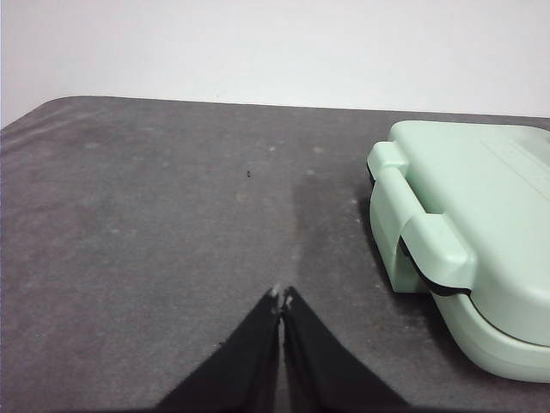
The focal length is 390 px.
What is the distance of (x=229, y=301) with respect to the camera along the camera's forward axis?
286 mm

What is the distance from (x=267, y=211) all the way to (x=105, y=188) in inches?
6.92

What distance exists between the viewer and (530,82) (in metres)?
0.694

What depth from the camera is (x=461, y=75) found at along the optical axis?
687mm

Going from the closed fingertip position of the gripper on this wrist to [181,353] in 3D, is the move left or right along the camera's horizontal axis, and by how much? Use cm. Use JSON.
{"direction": "left", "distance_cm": 6.4}

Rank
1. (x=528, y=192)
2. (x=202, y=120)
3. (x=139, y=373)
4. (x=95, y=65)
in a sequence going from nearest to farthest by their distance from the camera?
(x=139, y=373) < (x=528, y=192) < (x=202, y=120) < (x=95, y=65)

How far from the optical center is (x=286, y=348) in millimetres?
116

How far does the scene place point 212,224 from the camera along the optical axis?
1.207 ft

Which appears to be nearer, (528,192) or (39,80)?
(528,192)

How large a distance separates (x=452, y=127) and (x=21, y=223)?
1.345 feet

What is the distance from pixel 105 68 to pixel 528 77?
0.732 meters

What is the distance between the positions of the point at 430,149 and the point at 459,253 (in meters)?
0.134

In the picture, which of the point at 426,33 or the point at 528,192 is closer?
the point at 528,192

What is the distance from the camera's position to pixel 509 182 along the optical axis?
281 millimetres

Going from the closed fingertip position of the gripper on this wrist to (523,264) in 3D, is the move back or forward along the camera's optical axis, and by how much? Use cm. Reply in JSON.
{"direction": "forward", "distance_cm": 8.0}

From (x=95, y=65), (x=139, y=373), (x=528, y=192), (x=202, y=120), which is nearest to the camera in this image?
(x=139, y=373)

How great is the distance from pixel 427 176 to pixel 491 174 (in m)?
0.046

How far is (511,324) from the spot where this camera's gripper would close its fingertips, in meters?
0.141

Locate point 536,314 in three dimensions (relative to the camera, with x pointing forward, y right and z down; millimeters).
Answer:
(190, 124, 52)

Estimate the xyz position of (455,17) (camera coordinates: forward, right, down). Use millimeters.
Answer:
(639, 283, -308)

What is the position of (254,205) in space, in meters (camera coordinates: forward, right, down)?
(0.403, -0.028, -0.002)

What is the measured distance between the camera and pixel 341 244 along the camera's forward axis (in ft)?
1.160

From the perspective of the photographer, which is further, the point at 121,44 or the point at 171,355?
the point at 121,44

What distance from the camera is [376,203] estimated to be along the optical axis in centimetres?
33.0

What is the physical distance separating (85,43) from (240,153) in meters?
0.355

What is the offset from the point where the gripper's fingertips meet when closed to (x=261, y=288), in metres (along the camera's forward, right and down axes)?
(0.177, -0.016, 0.033)

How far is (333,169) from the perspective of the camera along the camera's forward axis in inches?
19.14
